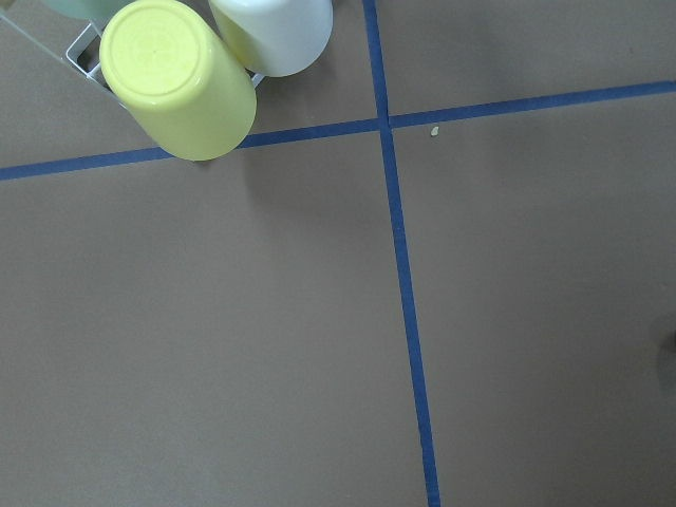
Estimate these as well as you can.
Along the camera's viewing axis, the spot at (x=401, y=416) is 39.2 cm out.
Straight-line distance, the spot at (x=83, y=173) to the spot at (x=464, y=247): 31.0 cm.
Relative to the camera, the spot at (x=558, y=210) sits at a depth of 39.3 cm.
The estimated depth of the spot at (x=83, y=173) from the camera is 39.4 cm.
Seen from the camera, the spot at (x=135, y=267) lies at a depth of 39.4 cm.
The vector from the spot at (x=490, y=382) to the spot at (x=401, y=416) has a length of 7.6 cm.
